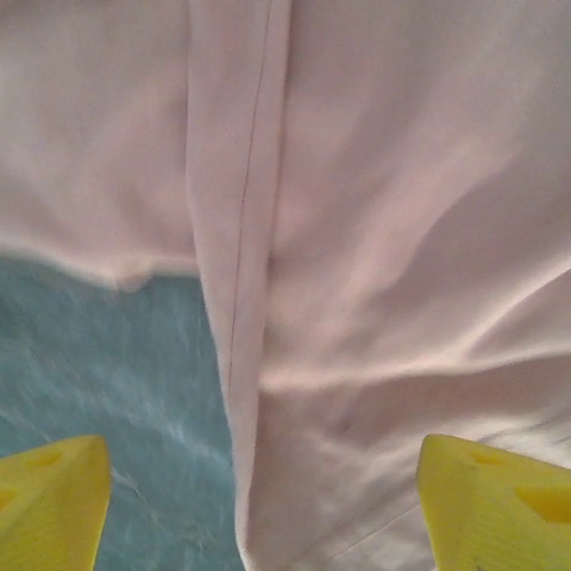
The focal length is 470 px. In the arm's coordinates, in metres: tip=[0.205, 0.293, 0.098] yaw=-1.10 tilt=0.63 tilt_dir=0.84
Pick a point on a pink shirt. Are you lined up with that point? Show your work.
Pink shirt: pixel (413, 239)
Spot straight below the gripper: (320, 404)
Gap right in the picture ≈ 0.034 m
Gap up in the picture ≈ 0.061 m
Picture right, in the arm's axes = (cos(yaw), sin(yaw)) = (cos(-1.10), sin(-1.10)) = (0.454, -0.891)
Picture up, in the arm's axes = (-sin(yaw), cos(yaw)) = (0.891, 0.454)
Move = gap right · picture right + gap up · picture up = 0.034 · (0.454, -0.891) + 0.061 · (0.891, 0.454) = (0.070, -0.003) m
Target = tip + move = (0.205, 0.293) + (0.070, -0.003) = (0.275, 0.290) m
Distance to move = √(0.070² + (-0.003)²) = 0.070 m
Lined up (within 0.02 m)? 0.070 ≥ 0.02, so no
